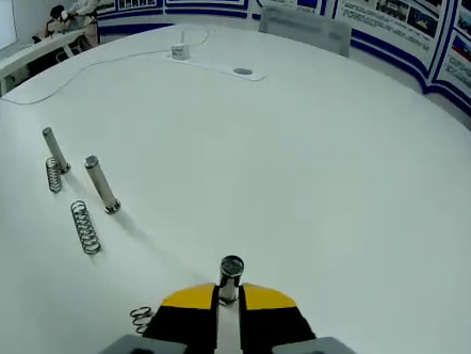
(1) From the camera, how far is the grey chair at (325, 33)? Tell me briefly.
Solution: 79.1 cm or so.
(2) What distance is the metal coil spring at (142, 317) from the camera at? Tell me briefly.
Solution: Depth: 12.4 cm.
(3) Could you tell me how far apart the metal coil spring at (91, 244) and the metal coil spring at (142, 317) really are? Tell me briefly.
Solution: 7.5 cm
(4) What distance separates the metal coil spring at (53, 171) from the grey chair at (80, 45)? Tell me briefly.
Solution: Close to 249.3 cm.
